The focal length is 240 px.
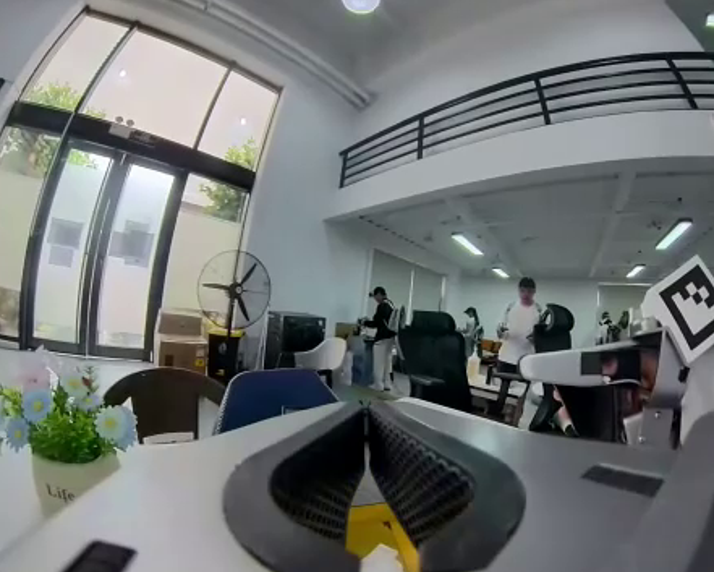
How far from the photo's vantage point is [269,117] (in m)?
3.349

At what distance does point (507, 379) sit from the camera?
122.3cm

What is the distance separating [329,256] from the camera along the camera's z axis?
13.002 feet

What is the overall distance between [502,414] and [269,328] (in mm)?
2430

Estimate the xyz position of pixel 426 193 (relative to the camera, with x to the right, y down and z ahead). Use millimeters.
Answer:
(766, -1023, 2535)

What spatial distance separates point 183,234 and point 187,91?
205.9cm

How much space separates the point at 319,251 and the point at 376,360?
1.973 m

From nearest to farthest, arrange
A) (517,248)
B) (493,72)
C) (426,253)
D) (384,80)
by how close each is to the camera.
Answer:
1. (493,72)
2. (384,80)
3. (517,248)
4. (426,253)

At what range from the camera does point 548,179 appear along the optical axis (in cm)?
175.0

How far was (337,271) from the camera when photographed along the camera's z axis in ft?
13.412

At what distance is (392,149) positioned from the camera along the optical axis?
3.140 m

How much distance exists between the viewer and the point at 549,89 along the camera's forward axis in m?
1.670

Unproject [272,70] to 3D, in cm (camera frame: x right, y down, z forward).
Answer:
(-136.8, -342.8, 302.7)

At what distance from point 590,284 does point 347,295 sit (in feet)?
17.164

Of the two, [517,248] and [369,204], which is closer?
[369,204]

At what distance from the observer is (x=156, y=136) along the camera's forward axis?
228.2 cm

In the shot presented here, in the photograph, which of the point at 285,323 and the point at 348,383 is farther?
the point at 348,383

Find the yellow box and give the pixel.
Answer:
(376, 529)
